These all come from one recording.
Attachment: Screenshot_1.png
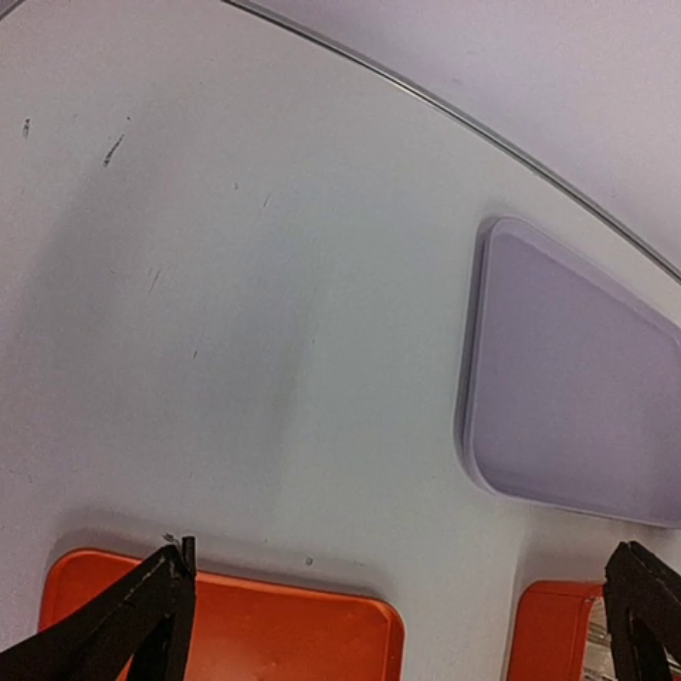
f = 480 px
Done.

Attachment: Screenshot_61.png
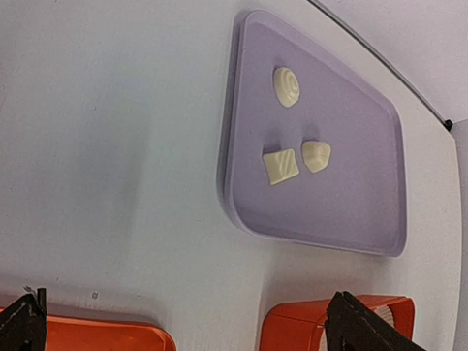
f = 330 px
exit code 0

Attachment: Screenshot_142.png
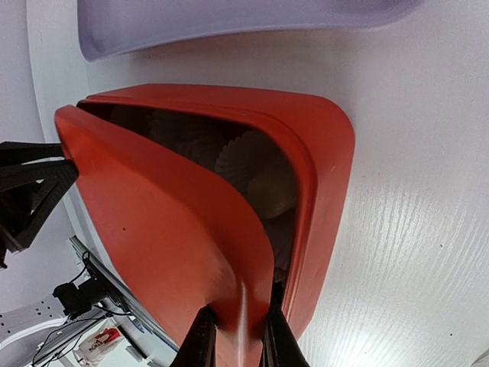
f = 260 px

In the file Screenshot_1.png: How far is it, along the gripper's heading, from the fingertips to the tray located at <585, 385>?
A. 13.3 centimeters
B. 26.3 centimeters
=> B
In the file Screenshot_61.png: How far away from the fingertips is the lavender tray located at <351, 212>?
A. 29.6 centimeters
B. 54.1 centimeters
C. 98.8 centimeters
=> A
